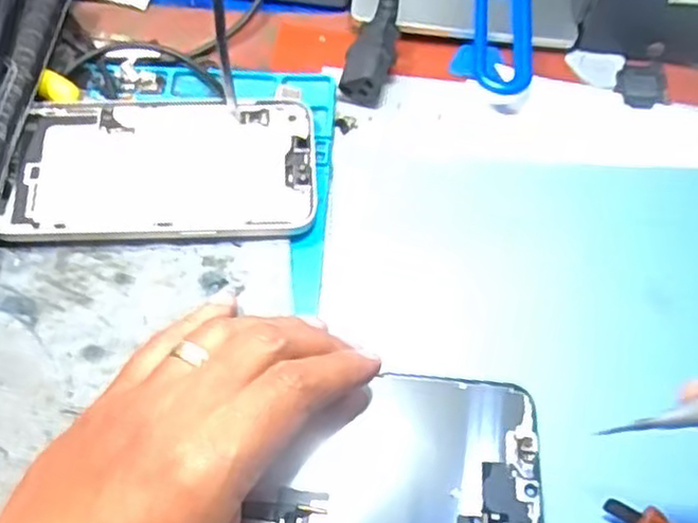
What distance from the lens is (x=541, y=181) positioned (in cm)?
36.6

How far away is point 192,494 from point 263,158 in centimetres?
17.4

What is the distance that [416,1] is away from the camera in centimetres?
40.5

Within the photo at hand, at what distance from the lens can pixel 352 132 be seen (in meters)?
0.369

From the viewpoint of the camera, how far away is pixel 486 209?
35.9cm

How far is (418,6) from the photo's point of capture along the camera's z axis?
1.321ft

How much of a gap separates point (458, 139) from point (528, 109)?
0.135ft

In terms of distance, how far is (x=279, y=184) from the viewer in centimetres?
33.3

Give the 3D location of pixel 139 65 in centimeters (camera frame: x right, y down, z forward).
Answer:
(-10.6, -9.8, 37.1)

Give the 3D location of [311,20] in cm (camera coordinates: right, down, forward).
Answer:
(-2.1, -13.0, 40.6)

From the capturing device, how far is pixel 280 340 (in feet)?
0.847

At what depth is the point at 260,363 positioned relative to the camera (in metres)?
0.250

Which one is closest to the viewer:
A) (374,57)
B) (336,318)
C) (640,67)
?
(336,318)

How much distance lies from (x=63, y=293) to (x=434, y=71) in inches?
8.64

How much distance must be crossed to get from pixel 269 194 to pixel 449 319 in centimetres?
9.9

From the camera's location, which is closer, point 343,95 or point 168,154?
point 168,154

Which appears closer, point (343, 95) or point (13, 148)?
point (13, 148)

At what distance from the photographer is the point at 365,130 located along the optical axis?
1.220 ft

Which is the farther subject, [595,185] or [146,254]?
[595,185]

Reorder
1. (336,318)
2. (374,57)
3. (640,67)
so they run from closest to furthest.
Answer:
(336,318)
(374,57)
(640,67)

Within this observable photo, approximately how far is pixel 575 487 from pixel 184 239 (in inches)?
7.69

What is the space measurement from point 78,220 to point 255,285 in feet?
0.277

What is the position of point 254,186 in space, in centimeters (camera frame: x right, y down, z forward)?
(-4.3, -3.3, 33.2)
